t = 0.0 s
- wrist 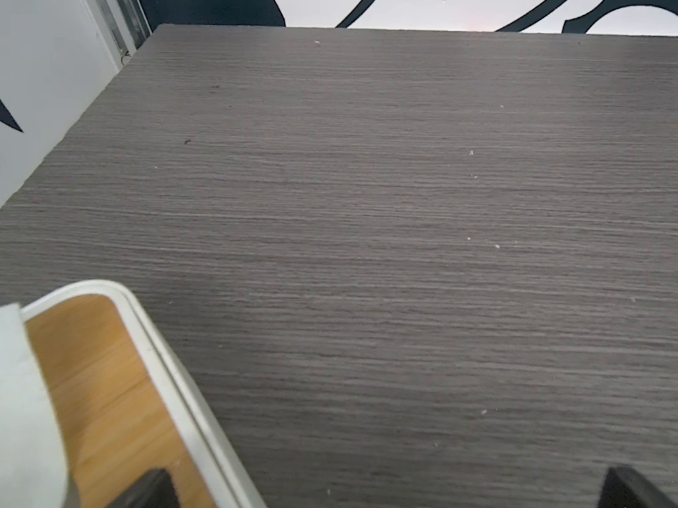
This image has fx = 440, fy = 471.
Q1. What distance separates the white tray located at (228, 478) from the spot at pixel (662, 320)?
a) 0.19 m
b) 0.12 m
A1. a

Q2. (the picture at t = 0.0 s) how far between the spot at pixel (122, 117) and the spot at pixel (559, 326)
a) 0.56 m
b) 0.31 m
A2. b

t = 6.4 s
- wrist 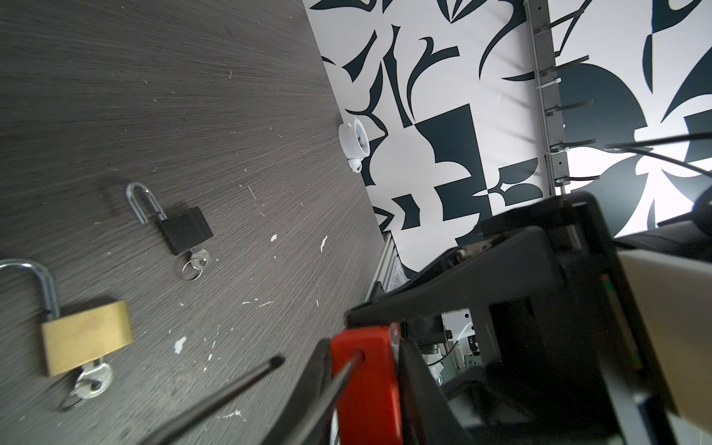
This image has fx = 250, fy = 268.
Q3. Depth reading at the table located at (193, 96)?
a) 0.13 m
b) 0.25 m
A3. b

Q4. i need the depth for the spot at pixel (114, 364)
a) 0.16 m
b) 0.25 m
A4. a

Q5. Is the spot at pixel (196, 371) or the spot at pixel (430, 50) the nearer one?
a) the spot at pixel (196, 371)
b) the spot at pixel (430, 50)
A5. a

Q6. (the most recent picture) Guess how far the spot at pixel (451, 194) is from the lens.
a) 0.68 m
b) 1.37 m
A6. a

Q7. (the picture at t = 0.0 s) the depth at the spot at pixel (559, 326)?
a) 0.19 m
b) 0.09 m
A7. a

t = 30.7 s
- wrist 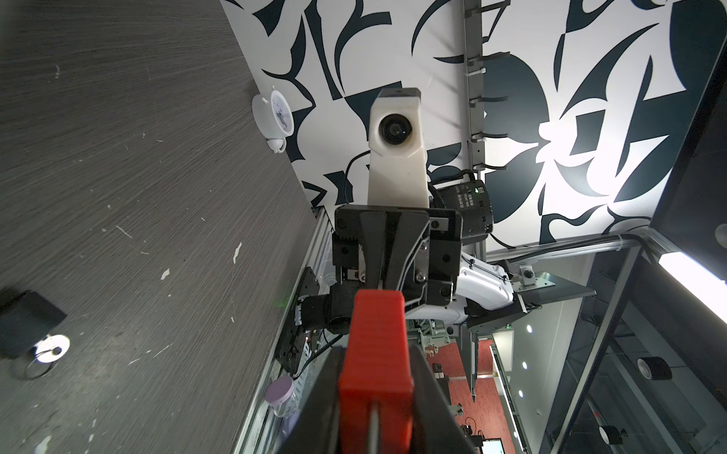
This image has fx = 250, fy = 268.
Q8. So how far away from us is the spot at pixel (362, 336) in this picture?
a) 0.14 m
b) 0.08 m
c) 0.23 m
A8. b

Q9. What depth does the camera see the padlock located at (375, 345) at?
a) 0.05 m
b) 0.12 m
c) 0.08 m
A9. c

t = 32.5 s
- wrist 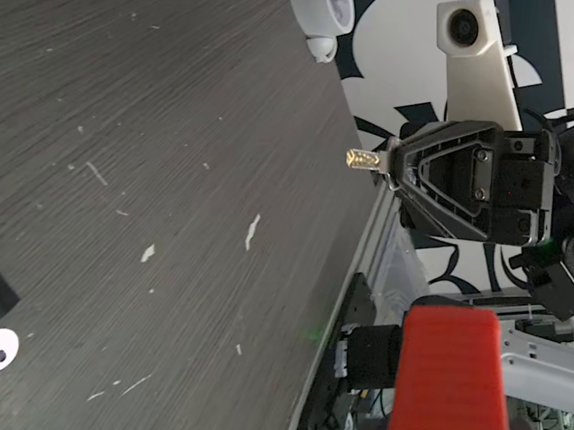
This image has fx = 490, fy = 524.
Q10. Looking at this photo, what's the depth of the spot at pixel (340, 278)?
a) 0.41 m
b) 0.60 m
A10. b

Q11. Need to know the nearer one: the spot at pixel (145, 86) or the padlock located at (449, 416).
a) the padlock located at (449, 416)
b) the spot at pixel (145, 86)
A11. a

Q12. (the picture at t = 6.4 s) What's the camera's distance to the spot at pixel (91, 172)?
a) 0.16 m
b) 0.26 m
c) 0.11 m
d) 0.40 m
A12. a

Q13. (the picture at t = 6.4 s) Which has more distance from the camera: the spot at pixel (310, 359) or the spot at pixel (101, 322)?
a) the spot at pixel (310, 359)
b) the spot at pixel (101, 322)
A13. b

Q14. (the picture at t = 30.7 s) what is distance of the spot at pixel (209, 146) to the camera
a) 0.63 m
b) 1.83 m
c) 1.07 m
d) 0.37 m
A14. d

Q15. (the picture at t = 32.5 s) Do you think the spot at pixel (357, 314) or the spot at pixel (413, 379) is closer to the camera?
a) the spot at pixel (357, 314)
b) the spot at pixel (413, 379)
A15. b

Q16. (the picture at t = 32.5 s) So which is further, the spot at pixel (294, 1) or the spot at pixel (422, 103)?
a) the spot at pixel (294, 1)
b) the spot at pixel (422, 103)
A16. b

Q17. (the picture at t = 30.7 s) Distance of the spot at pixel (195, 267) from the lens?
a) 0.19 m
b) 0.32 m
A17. b

